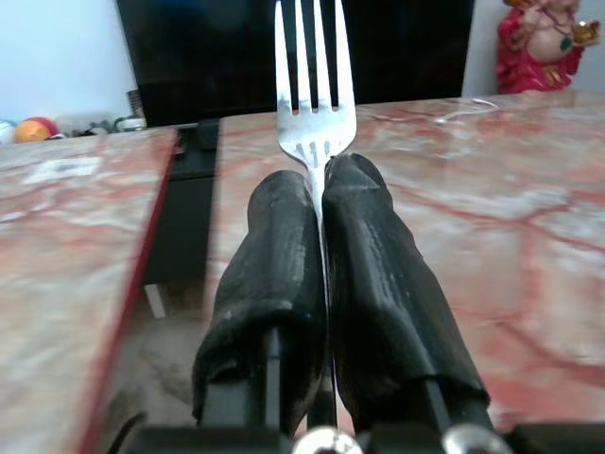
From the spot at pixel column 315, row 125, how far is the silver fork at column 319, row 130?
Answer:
0.002 meters
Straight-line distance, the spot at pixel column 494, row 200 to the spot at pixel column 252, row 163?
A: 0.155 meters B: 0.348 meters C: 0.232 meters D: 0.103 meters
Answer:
B
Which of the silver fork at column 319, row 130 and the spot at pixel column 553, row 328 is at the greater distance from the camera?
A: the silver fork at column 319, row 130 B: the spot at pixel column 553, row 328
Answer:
B
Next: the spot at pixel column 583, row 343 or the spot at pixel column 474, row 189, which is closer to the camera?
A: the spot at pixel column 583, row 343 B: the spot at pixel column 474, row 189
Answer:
A
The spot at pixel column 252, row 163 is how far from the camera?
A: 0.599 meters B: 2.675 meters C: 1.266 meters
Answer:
A
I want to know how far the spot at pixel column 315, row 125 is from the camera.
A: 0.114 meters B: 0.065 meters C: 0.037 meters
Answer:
A
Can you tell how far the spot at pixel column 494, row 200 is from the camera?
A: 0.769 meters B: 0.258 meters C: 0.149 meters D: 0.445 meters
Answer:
D
